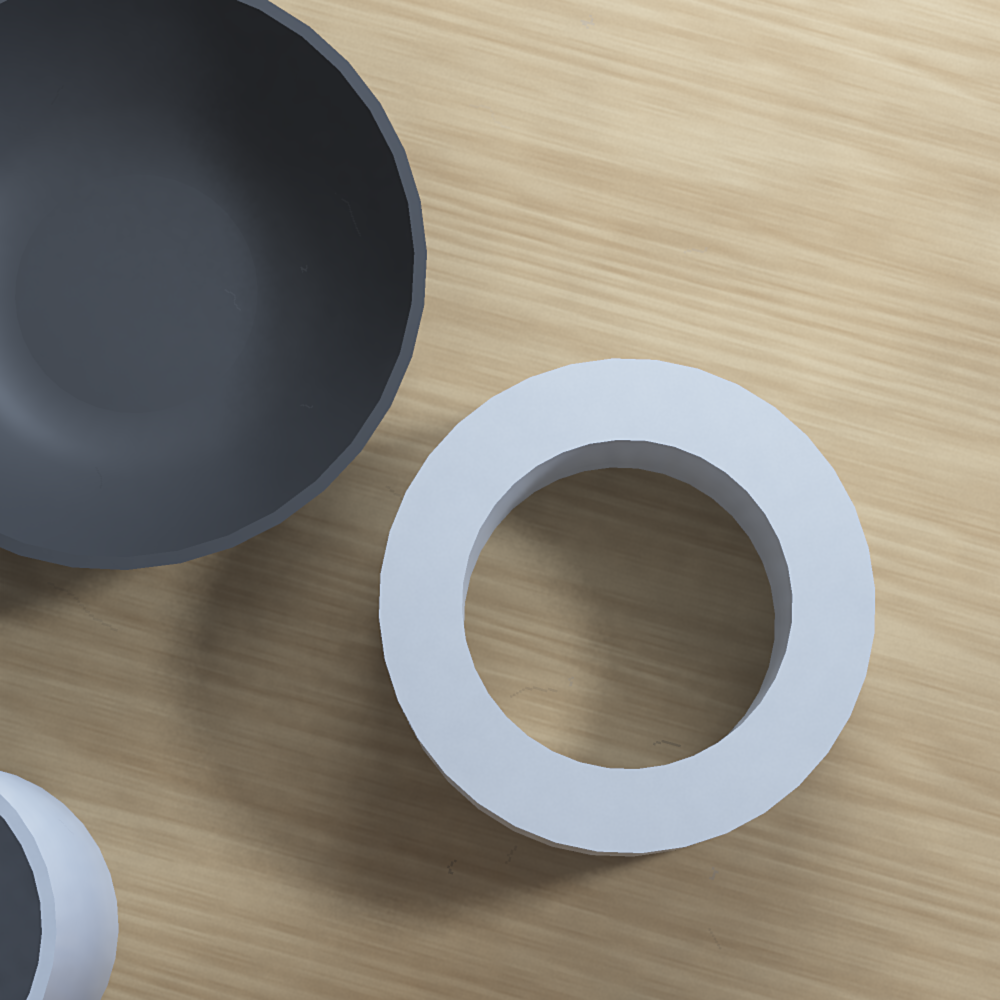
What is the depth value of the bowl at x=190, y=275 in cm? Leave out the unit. 81.2
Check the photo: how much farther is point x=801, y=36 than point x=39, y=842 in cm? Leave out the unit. 13.3
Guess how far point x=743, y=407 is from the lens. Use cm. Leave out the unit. 76.4
